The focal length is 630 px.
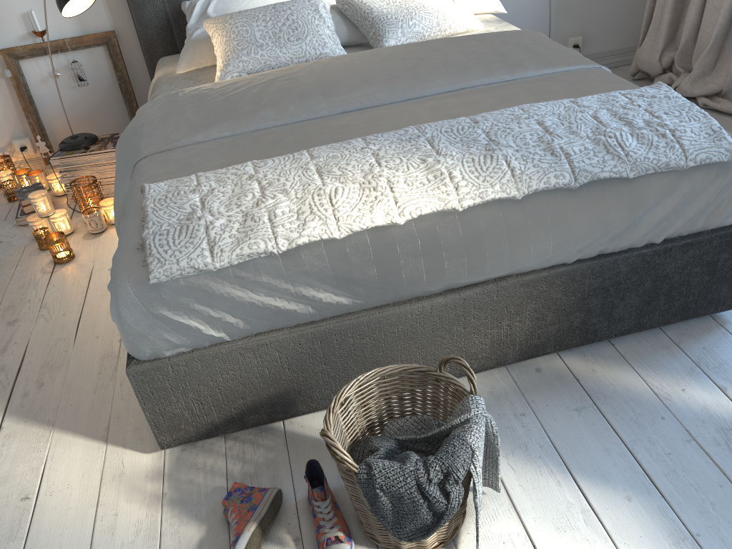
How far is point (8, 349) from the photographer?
210 cm

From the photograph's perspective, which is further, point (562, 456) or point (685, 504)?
point (562, 456)

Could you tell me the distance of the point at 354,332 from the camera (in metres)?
1.53

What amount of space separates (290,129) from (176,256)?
2.36ft

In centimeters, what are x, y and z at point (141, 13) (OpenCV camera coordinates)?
(-102, -123, 287)

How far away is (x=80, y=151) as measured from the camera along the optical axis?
2.89 m

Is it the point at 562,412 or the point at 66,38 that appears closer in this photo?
the point at 562,412

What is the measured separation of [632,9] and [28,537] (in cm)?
375

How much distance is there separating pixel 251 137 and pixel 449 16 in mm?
1145

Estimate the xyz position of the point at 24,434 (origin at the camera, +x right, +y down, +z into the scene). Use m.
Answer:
(-0.95, 0.41, 1.76)

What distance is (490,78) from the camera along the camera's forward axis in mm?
2060

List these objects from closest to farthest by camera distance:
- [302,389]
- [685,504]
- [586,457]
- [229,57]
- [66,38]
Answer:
1. [685,504]
2. [586,457]
3. [302,389]
4. [229,57]
5. [66,38]

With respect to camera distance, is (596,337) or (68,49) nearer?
(596,337)

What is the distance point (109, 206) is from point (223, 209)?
1.47 metres

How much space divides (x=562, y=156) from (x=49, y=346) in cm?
170

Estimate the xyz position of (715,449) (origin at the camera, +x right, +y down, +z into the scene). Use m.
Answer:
(0.81, 0.38, 1.47)

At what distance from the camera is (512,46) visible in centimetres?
224

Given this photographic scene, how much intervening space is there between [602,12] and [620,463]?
2.91 m

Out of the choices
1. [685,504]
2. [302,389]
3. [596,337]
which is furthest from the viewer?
[596,337]

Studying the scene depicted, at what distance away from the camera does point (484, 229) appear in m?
1.45

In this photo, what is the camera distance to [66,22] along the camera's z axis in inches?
117

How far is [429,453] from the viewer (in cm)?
136

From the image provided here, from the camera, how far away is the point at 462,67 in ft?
6.85
